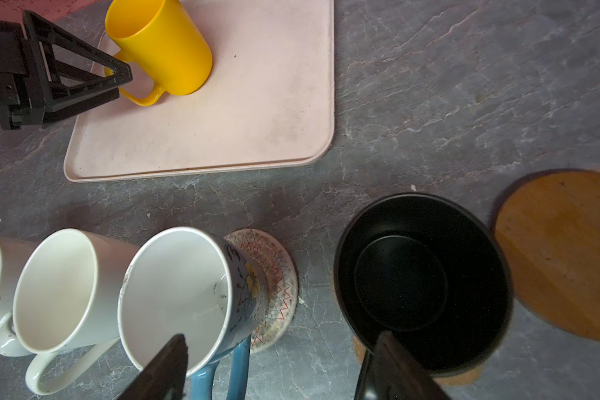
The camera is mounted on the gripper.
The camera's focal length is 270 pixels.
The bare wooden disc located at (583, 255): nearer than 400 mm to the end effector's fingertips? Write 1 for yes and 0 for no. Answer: 1
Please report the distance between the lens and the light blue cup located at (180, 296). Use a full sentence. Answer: Measured from the camera, the light blue cup located at (180, 296) is 213 mm away.
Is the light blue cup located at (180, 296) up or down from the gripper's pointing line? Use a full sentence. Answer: For pointing at the light blue cup located at (180, 296), the required vertical shift in gripper coordinates is down.
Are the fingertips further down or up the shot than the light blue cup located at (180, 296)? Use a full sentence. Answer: In the shot, the fingertips appear further down.
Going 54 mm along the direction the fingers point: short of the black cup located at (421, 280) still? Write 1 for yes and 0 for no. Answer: 1
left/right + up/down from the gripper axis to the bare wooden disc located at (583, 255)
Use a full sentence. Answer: To line the gripper up with the bare wooden disc located at (583, 255) in its own frame, it should move 213 mm right and 30 mm down.
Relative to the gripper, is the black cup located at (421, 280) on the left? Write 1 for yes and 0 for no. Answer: 0
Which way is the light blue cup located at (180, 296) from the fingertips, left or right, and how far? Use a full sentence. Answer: The side-to-side move that centers the gripper on the light blue cup located at (180, 296) is 74 mm left.
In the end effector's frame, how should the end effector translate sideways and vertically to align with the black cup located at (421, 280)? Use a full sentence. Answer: To line the gripper up with the black cup located at (421, 280) in its own frame, it should move 117 mm right and 65 mm down.
